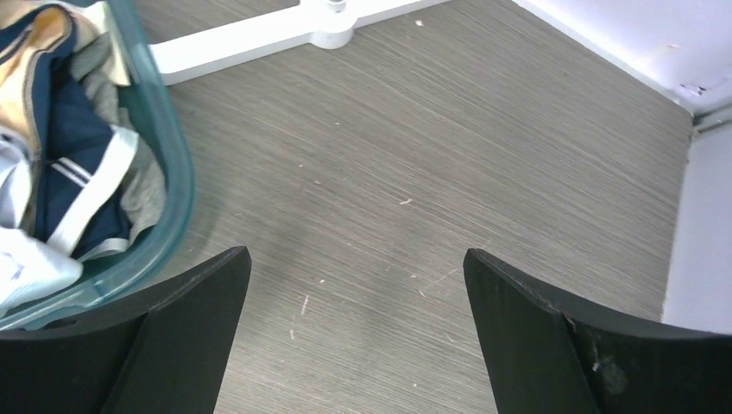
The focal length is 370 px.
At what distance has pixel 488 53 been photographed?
1.431 ft

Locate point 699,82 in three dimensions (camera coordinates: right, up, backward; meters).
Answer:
(0.458, 0.175, -0.501)

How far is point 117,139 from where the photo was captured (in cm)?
26.2

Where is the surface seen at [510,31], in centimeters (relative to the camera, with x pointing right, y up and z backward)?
(18.2, 22.0, -45.3)

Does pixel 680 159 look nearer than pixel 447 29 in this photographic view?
No

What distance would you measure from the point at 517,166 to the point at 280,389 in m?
0.328

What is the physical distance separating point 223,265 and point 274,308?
20.5cm

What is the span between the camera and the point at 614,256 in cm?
42.3

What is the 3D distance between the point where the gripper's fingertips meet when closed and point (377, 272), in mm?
203

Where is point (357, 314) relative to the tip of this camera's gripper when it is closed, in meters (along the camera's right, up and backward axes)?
(0.000, -0.074, -0.185)

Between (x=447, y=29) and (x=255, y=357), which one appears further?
(x=447, y=29)

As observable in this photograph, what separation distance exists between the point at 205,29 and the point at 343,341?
0.317 metres

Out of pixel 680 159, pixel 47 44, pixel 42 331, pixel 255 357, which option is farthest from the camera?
pixel 680 159

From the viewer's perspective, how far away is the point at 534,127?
1.416ft

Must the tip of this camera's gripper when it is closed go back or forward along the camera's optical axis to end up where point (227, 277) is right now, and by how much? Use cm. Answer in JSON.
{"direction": "back", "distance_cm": 2.1}

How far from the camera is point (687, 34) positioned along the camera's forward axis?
455 mm

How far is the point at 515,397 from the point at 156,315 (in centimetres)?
9.5

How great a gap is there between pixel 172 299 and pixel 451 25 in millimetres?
442

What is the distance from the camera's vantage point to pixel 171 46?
0.322 meters

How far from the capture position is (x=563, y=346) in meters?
0.079

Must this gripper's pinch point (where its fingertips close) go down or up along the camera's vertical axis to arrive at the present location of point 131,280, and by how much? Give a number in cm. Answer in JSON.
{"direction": "down", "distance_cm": 2.3}

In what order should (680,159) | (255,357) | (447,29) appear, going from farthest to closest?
(680,159)
(447,29)
(255,357)

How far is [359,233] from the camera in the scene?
0.351m

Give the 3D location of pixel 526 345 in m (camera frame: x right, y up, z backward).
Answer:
(0.043, -0.035, -0.096)

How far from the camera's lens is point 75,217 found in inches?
9.87

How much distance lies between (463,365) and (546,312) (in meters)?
0.296
